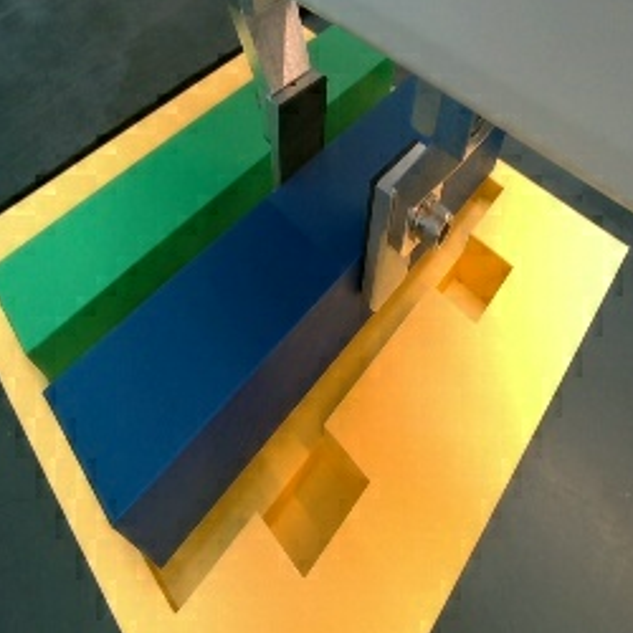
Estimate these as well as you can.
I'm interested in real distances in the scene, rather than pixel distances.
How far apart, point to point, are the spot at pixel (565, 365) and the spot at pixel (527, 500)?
~5.9 centimeters.
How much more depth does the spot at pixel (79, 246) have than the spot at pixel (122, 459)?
~5.5 centimeters.
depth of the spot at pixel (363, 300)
~14.4 centimeters.
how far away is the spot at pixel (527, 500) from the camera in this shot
~18.9 centimeters.
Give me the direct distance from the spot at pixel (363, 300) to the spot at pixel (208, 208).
~6.9 centimeters.
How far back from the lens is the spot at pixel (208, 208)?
~16.0 centimeters.
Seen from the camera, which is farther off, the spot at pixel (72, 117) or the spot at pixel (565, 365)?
The spot at pixel (72, 117).
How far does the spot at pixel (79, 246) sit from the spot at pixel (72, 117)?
~17.9 centimeters.
